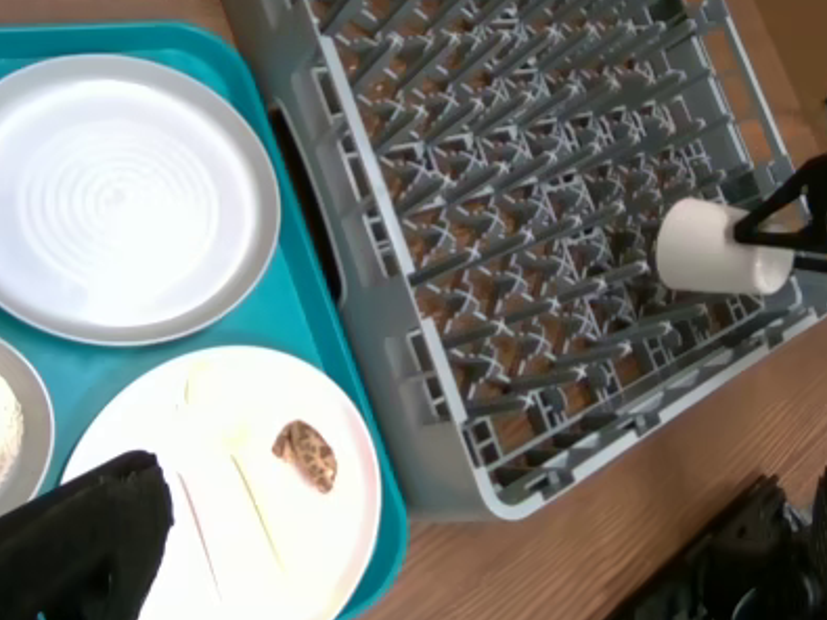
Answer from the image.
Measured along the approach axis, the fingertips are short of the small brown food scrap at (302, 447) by 10.4in.
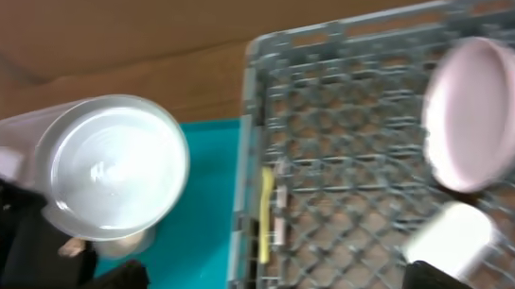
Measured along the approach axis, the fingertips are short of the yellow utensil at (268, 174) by 15.6in.
